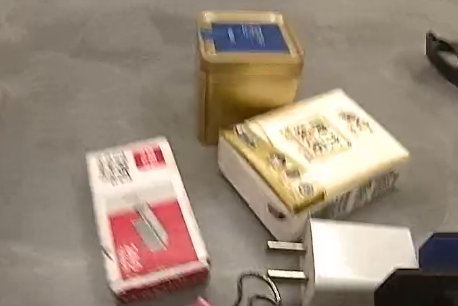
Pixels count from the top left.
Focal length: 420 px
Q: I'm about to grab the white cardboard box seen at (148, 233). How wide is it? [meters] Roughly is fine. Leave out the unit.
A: 0.04
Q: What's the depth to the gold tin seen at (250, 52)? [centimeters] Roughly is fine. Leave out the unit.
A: 17
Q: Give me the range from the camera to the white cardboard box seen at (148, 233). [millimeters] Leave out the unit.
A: 146
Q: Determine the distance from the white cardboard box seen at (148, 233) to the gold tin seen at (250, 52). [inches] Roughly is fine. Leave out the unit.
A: 4
